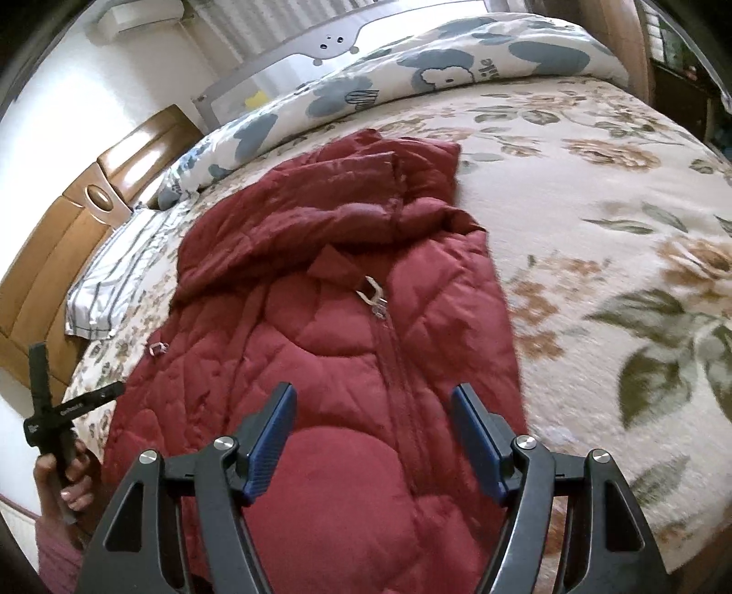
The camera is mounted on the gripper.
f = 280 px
The spot at (382, 315) or the spot at (593, 390), farther from camera? -> The spot at (382, 315).
Which is farther from the spot the photo was taken from, the spot at (483, 367) or the spot at (192, 437)? -> The spot at (192, 437).
The spot at (483, 367) and the spot at (433, 383): distance? -> Approximately 33 mm.
